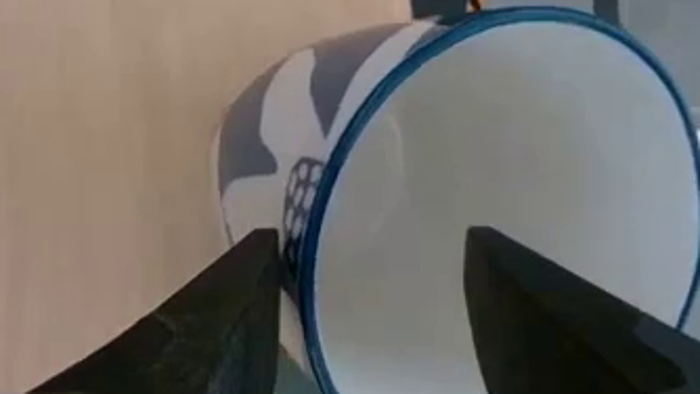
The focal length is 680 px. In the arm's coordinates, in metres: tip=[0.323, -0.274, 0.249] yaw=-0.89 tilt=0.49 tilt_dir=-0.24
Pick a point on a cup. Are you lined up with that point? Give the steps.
Cup: pixel (499, 118)
Spot straight below the gripper: (219, 175)
Gap right in the image ≈ 0.041 m
Gap up in the image ≈ 0.019 m
Image right, in the arm's axes = (cos(yaw), sin(yaw)) = (cos(-0.89), sin(-0.89)) = (0.629, -0.777)
Image up, in the arm's axes = (-sin(yaw), cos(yaw)) = (0.777, 0.629)
Move = gap right × image right + gap up × image up = 0.041 × (0.629, -0.777) + 0.019 × (0.777, 0.629) = (0.041, -0.020) m
Target = tip + move = (0.323, -0.274) + (0.041, -0.020) = (0.364, -0.294) m
Length of the move = √(0.041² + (-0.020)²) = 0.046 m
Lined up (within 0.02 m)? 0.046 ≥ 0.02, so no
